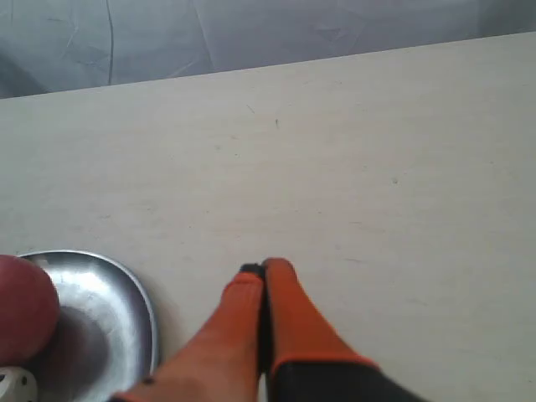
With respect to the fingers, the red ball is located on the left.
The approach depth from the fingertips to the red ball is about 141 millimetres.
To aim directly at the red ball, the end effector must shift, in its own camera frame, down.
